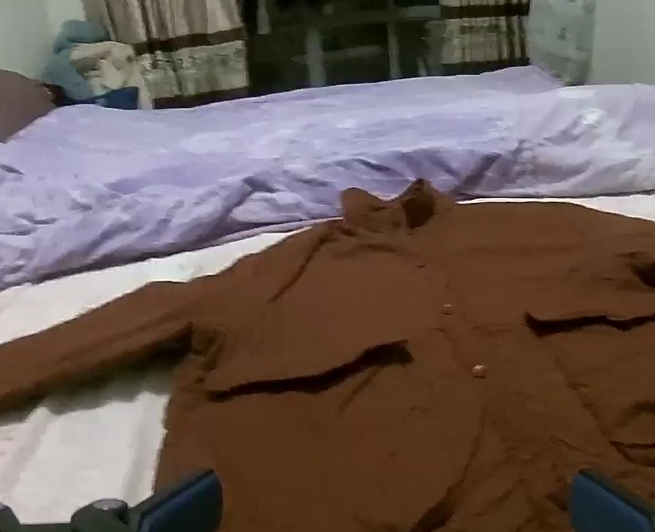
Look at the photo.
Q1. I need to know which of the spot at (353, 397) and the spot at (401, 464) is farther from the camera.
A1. The spot at (353, 397).

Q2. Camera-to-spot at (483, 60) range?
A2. 259.0 cm.

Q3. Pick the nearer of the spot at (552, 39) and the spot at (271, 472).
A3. The spot at (271, 472).

